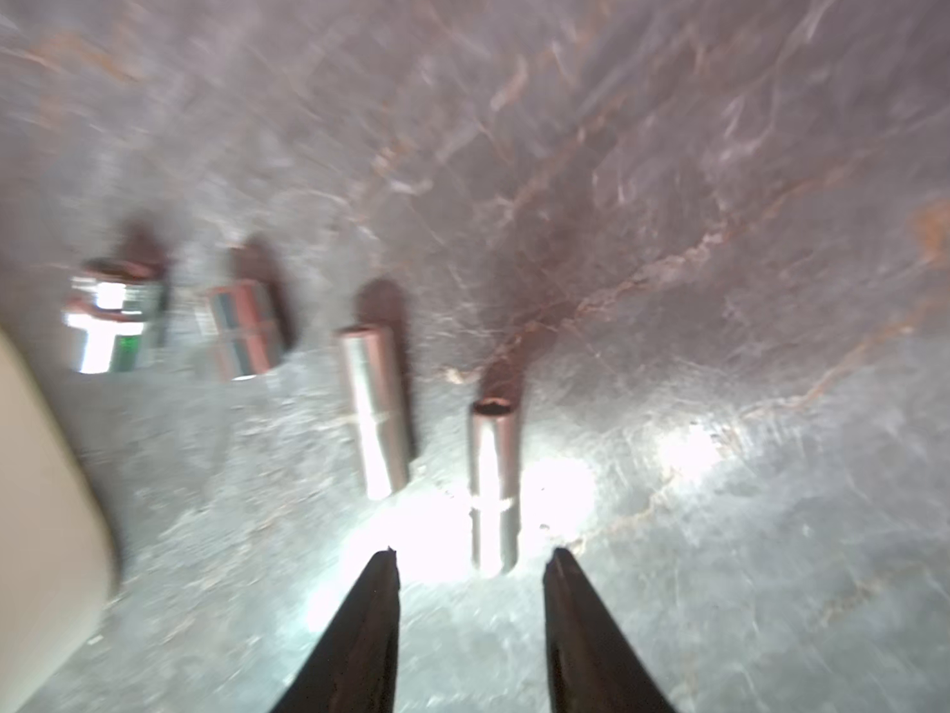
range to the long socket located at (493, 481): 12.6 centimetres
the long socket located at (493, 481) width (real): 1.5 centimetres
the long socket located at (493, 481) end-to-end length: 5.1 centimetres
